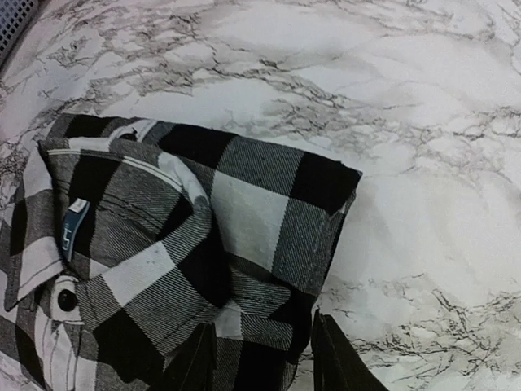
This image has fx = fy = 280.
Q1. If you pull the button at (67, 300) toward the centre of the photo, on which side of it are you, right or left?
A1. right

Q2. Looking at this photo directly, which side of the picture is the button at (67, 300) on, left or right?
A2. left

